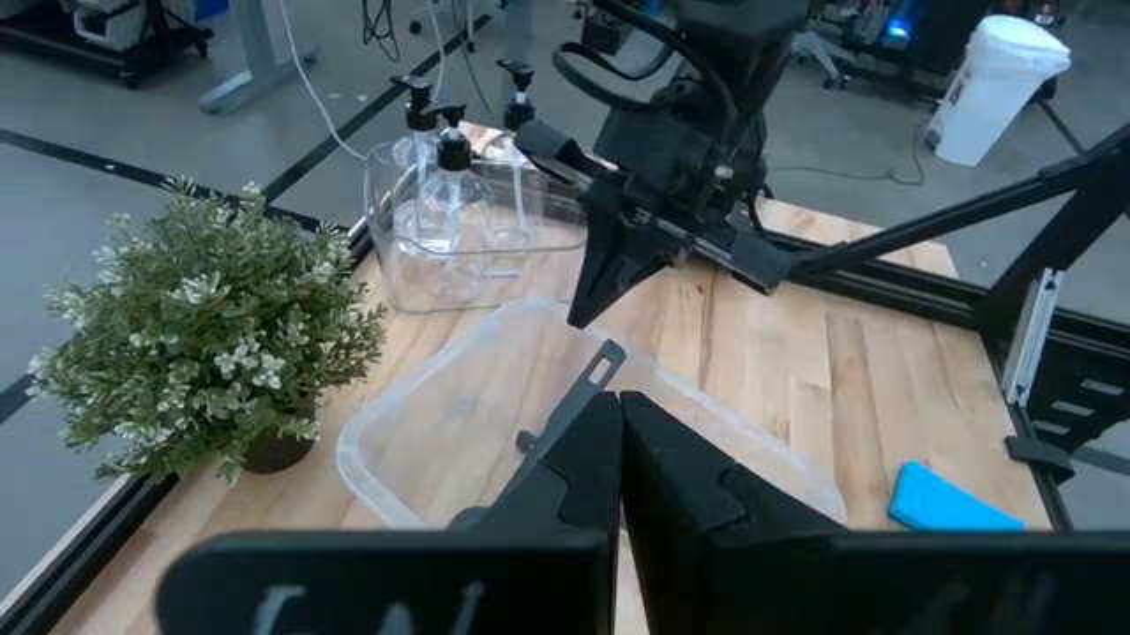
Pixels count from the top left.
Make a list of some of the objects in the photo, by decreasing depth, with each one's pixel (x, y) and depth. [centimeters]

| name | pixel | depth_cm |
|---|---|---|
| white plastic bucket | [1009, 59] | 268.3 |
| clear plastic bin | [479, 272] | 58.4 |
| clear pump bottle | [417, 149] | 55.4 |
| clear pump bottle | [454, 198] | 54.7 |
| blue object | [922, 500] | 49.8 |
| clear plastic bin | [823, 498] | 33.3 |
| potted green plant | [216, 327] | 32.1 |

